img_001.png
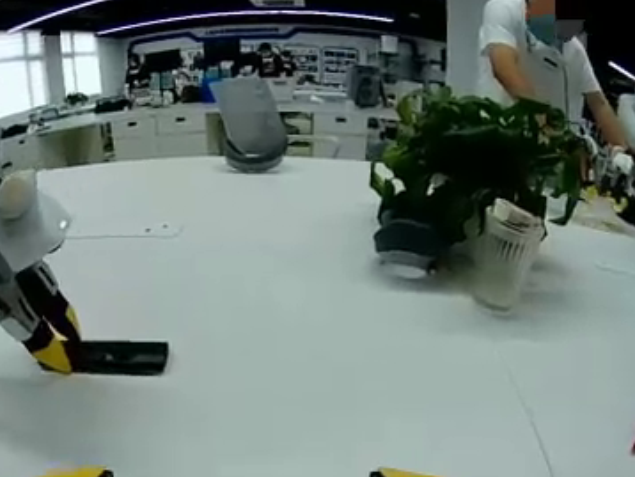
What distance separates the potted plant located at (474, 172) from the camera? roughly 52.4 cm
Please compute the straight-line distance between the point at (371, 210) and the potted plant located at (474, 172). roughly 28.3 cm
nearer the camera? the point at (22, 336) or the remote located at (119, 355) the point at (22, 336)
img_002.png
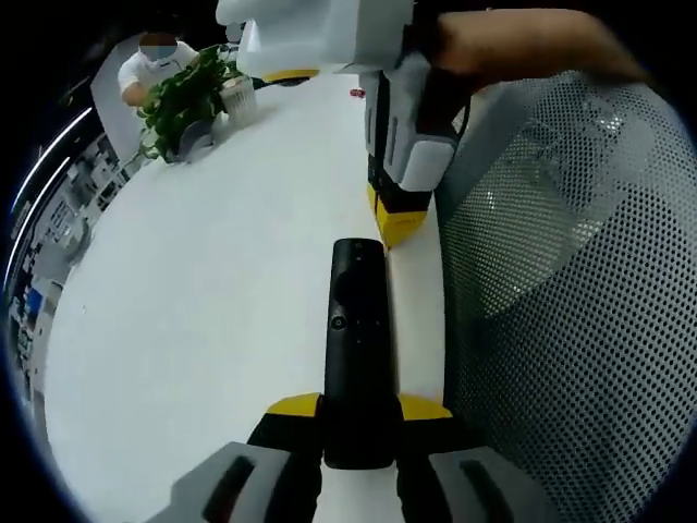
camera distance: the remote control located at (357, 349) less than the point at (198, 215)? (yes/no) yes
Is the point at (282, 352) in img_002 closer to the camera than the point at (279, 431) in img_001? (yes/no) yes
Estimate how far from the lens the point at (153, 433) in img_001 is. roughly 25.9 cm
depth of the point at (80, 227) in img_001 roughly 63.1 cm
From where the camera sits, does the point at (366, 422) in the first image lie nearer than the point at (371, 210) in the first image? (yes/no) yes
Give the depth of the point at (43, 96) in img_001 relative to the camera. roughly 402.8 cm
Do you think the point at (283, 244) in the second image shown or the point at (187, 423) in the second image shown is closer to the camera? the point at (187, 423) in the second image shown
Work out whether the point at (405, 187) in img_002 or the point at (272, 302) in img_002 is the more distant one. the point at (272, 302) in img_002
